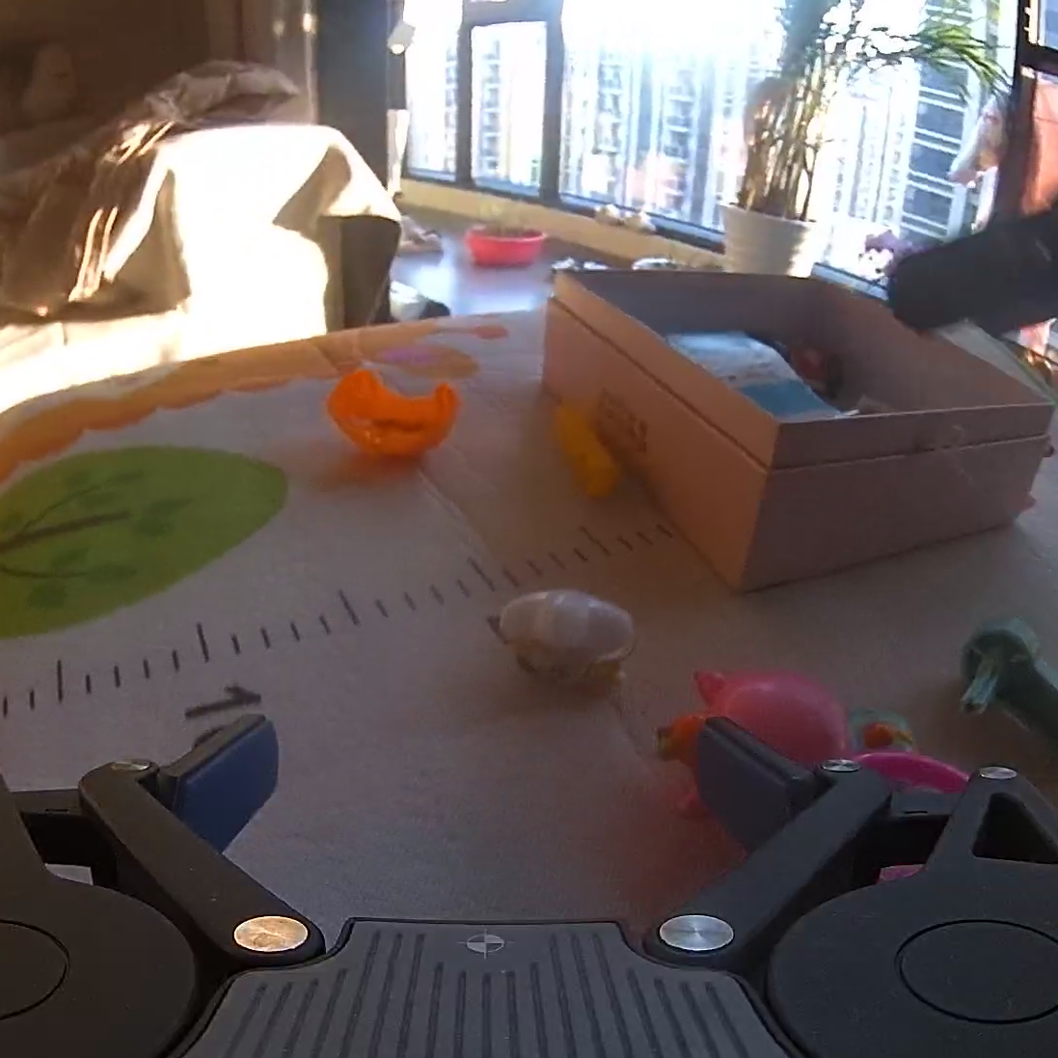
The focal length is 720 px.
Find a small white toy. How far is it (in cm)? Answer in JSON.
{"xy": [563, 632], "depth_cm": 20.7}
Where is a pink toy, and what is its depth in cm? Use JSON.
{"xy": [779, 714], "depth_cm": 16.2}
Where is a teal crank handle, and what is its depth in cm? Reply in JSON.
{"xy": [1044, 689], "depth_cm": 18.1}
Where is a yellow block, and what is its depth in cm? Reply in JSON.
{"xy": [585, 453], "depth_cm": 31.1}
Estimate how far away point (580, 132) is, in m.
2.814
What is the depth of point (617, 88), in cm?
256.2
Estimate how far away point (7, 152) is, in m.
0.984
